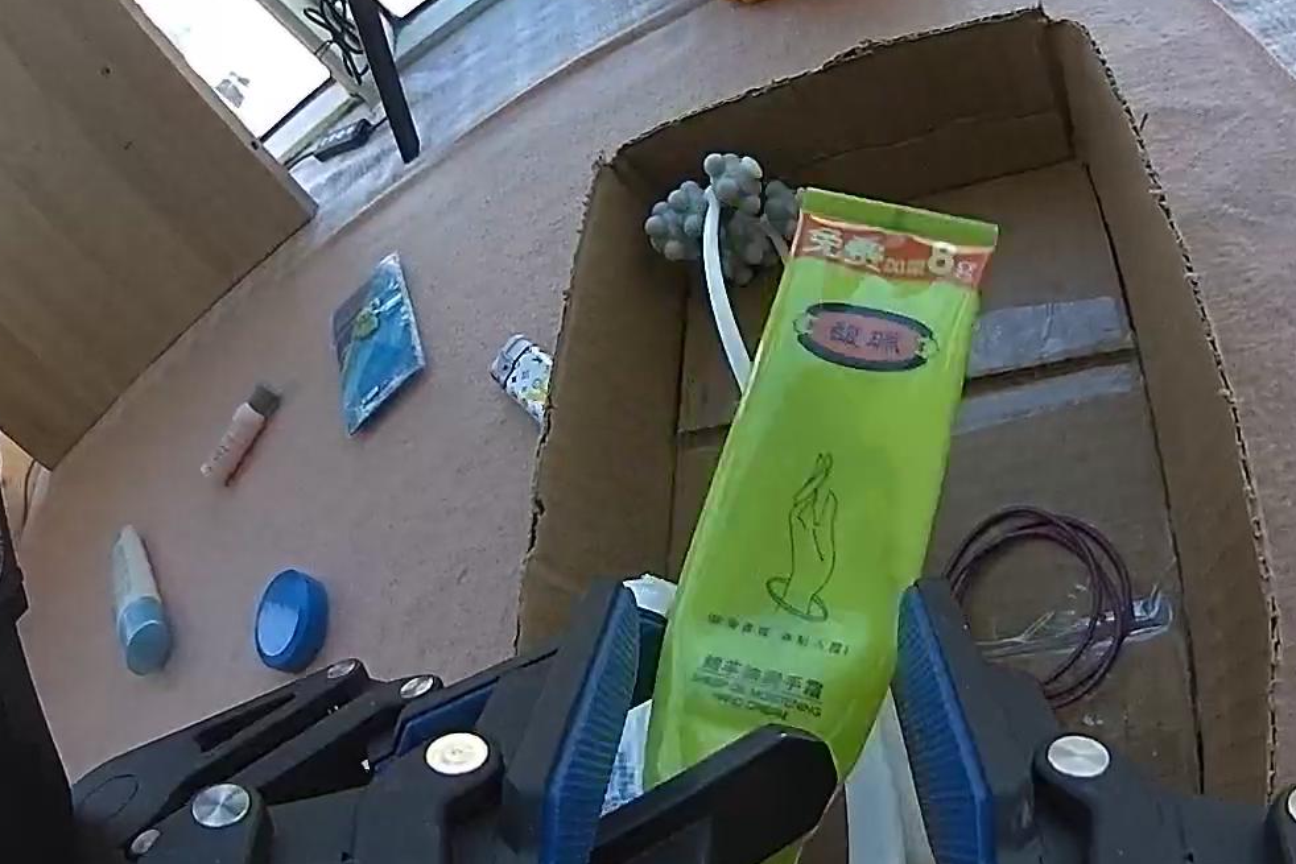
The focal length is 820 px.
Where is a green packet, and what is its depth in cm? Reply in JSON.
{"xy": [814, 525], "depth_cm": 13.5}
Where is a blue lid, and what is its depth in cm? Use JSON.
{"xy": [294, 603], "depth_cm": 32.5}
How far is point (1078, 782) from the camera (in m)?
0.07
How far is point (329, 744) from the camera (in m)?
0.12
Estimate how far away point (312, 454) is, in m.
0.39
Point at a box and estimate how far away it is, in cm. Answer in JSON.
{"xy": [1101, 406], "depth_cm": 21.9}
